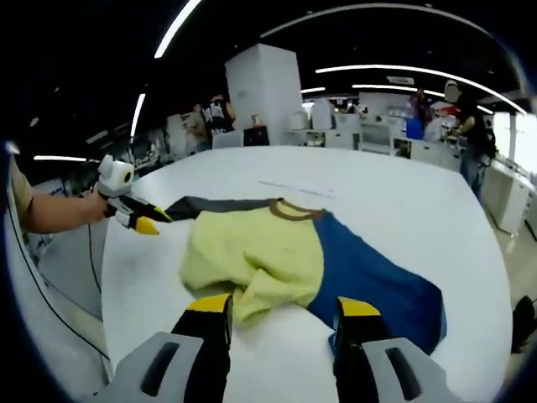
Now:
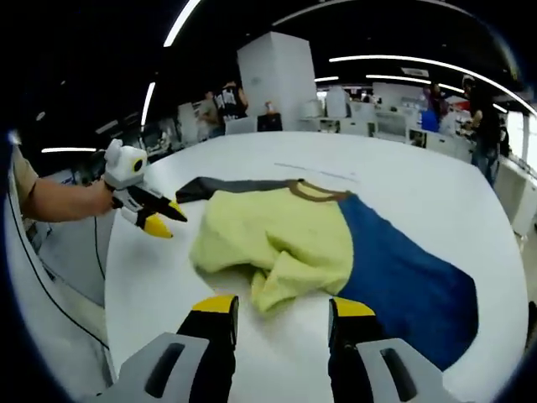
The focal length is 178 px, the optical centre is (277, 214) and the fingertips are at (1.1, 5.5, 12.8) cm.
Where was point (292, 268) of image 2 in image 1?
[267, 284]
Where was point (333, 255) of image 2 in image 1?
[304, 272]
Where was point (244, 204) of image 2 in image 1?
[227, 223]
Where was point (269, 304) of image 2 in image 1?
[245, 314]
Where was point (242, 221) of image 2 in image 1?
[223, 240]
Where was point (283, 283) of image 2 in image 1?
[258, 298]
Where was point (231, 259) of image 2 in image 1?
[213, 277]
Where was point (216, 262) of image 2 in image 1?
[201, 280]
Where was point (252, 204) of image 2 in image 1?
[234, 223]
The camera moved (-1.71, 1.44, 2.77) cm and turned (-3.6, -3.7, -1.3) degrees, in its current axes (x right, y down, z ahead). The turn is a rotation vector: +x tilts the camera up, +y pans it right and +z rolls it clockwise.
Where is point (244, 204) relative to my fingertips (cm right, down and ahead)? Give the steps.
Same point in image 1: (227, 223)
Lens distortion: small
Without the rotation = (227, 223) rotated by (3.6, 3.7, 1.3) degrees = (239, 211)
Disparity in y = 211 - 204 = 7 px, too small to triangulate
Depth ~ 32.9 cm
Right of the camera = (x - centre x) * depth / focal length = (244 - 277) * 32.9 / 178 = -6.1 cm
Down from the camera = (y - centre y) * depth / focal length = (204 - 214) * 32.9 / 178 = -1.8 cm
Offset = (right, down, depth) - fingertips = (-6.1, -1.8, 32.9) - (1.1, 5.5, 12.8) = (-7.2, -7.3, 20.1) cm
If I closed now, would that point be between the fingertips? no
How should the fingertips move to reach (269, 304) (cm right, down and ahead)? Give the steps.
Same point in image 1: (245, 314)
Lens distortion: too large to triangulate
Depth ~ 14.4 cm
Right of the camera ~ -0.7 cm
Down from the camera ~ 7.9 cm
Offset = (right, down, depth) - fingertips = (-0.7, 7.9, 14.4) - (1.1, 5.5, 12.8) = (-1.8, 2.4, 1.6) cm
If I closed now, would that point be between the fingertips? no
